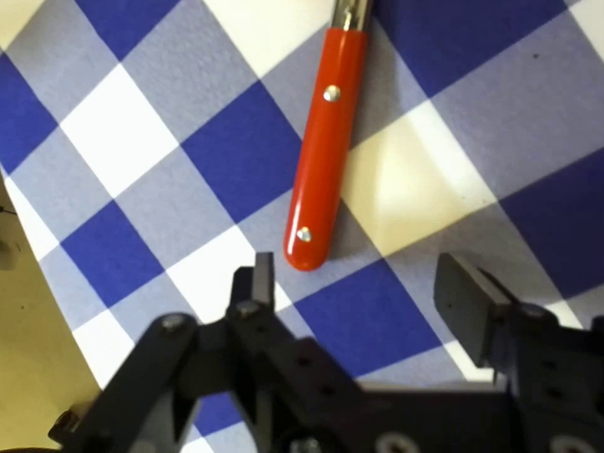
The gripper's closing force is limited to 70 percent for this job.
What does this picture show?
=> A black gripper is positioned near a utensil with a red, riveted handle lying on a blue and white checkered cloth.
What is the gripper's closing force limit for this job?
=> The closing force limit is 70 percent.
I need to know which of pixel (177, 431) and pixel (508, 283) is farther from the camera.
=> pixel (508, 283)
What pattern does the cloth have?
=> The cloth has a checkered pattern.
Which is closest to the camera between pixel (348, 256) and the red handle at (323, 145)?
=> red handle at (323, 145)
